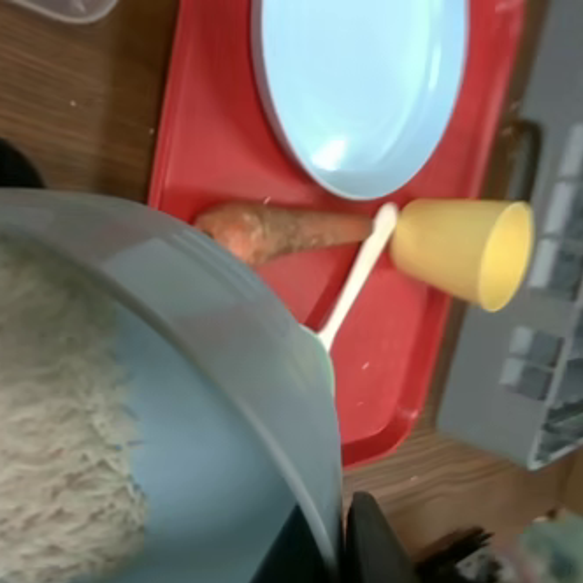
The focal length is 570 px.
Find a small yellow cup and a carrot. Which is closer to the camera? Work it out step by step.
Small yellow cup: pixel (464, 237), depth ~ 37.9 cm
Carrot: pixel (260, 230), depth ~ 28.4 cm
Compare the depths: 28.4 < 37.9
Answer: carrot
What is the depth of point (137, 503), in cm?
13.7
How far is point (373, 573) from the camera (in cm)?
6.6
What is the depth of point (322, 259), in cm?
37.7
